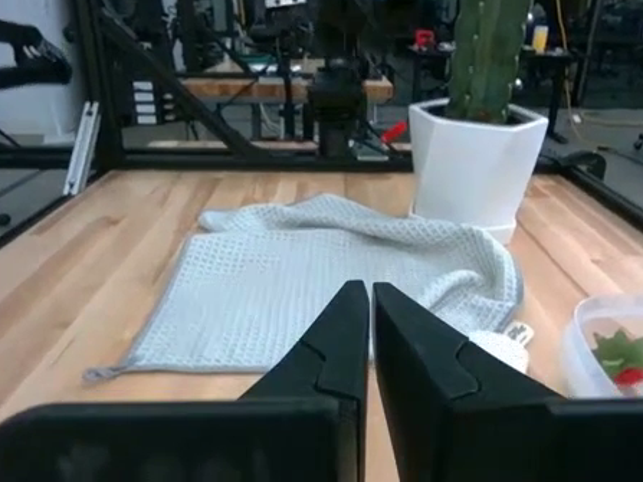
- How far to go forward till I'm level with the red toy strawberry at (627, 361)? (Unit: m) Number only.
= 0.16
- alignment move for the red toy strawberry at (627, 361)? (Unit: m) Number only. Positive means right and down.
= [0.19, 0.14]
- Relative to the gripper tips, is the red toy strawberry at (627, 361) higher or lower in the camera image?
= lower
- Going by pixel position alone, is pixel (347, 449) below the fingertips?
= yes
